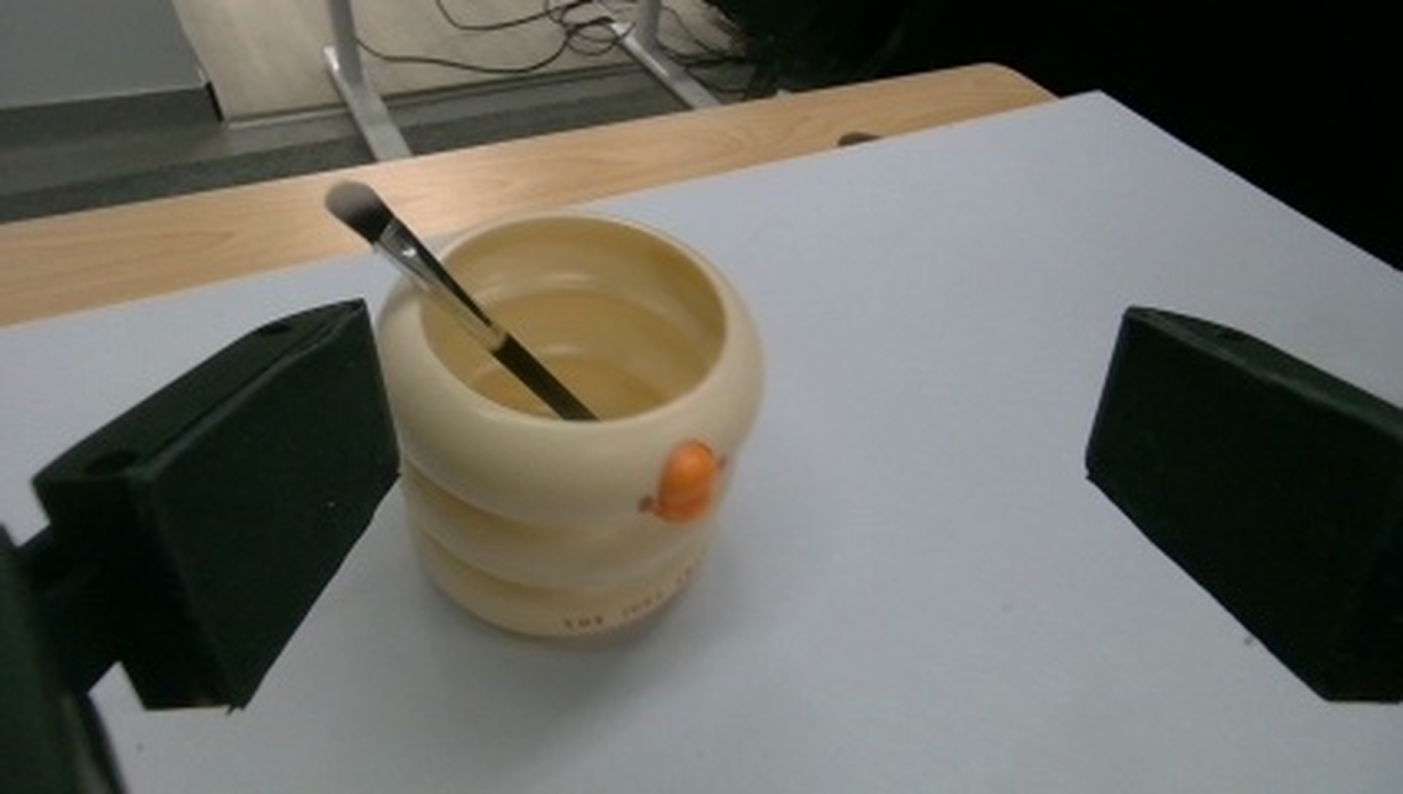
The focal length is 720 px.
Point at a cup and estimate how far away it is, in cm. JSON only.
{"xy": [557, 507], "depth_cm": 16.1}
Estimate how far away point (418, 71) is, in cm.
169.4
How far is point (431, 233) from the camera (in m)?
0.373
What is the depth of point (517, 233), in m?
0.206
